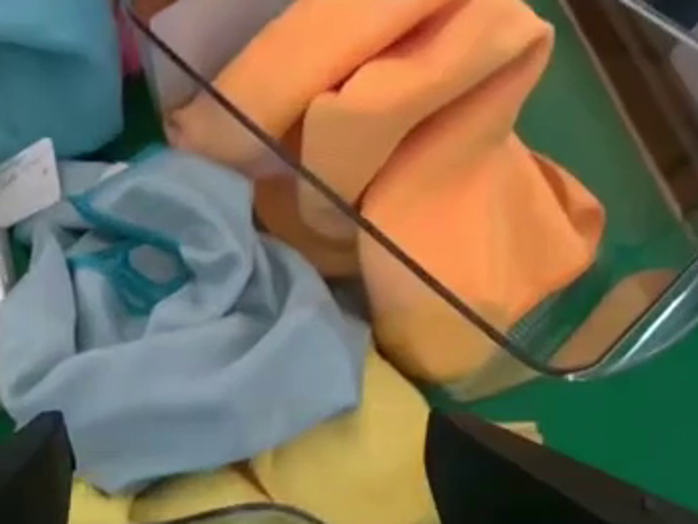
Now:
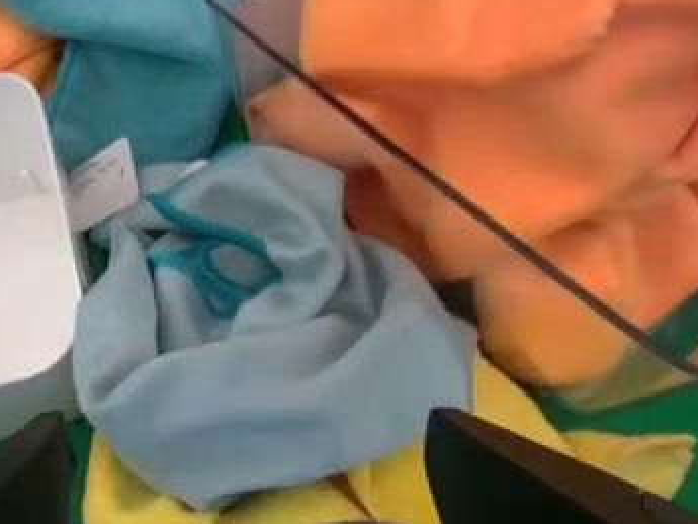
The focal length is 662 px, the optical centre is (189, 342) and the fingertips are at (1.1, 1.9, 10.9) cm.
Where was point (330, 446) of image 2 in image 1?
[236, 434]
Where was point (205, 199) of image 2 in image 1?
[124, 202]
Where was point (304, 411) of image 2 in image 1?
[213, 403]
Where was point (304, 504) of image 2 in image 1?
[210, 488]
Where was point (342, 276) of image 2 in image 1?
[250, 278]
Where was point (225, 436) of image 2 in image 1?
[141, 427]
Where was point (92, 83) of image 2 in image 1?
out of view
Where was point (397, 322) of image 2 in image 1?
[297, 321]
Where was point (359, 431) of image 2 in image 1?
[262, 421]
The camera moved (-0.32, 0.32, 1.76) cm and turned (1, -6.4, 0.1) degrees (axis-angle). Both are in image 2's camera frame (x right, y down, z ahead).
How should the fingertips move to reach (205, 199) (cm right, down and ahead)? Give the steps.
Match in image 1: (124, 202)
Lens distortion: small
Corrected for the turn = (124, 202) rotated by (-1, 6.4, -0.1) degrees = (198, 215)
Shift in y = 215 - 199 = 16 px
Pixels from centre = 215 - 342 = -127 px
Depth = (focal length * move down - pixels from centre * move ahead) / shift = (662 * 0.32 - (-127) * 1.76) / 16 = (211.84 - (-223.52)) / 16 = 435.36 / 16 = 27.2 cm
Right of the camera = (x - centre x) * depth / focal length = (205 - 189) * 27.2 / 662 = 0.7 cm
Down from the camera = (y - centre y) * depth / focal length = (199 - 342) * 27.2 / 662 = -5.9 cm
From the fingertips = (right, down, depth) - fingertips = (0.7, -5.9, 27.2) - (1.1, 1.9, 10.9) = (-0.4, -7.8, 16.3) cm
Between the fingers? no
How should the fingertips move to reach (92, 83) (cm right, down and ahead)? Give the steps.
Match in image 1: out of view, so can't triangulate
Estimated depth ≈ 32.6 cm
Right of the camera = (x - centre x) * depth / focal length = (92 - 189) * 32.6 / 662 = -4.8 cm
Down from the camera = (y - centre y) * depth / focal length = (83 - 342) * 32.6 / 662 = -12.8 cm
From the fingertips = (right, down, depth) - fingertips = (-4.8, -12.8, 32.6) - (1.1, 1.9, 10.9) = (-5.9, -14.7, 21.7) cm
Between the fingers? no
